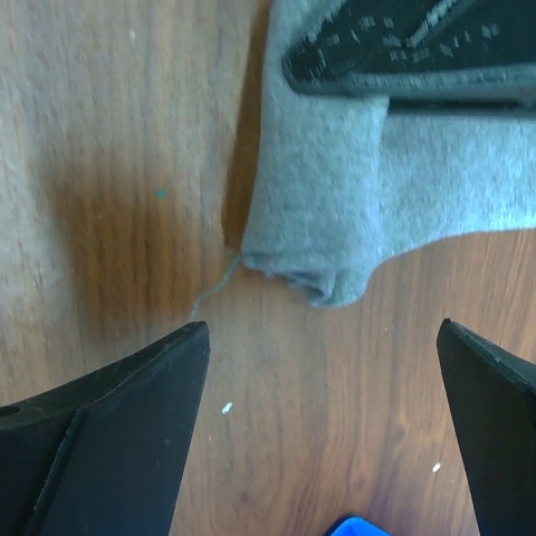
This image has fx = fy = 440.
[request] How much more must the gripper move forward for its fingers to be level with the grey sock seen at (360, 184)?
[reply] That'd be 2.0 centimeters.
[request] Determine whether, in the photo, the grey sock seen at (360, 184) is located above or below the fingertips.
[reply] The grey sock seen at (360, 184) appears above the fingertips in the photo.
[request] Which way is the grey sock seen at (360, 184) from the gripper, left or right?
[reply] Right, judging by the image.
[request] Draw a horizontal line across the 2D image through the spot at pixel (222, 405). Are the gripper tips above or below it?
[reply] In the 2D image, the gripper tips are above the spot at pixel (222, 405).
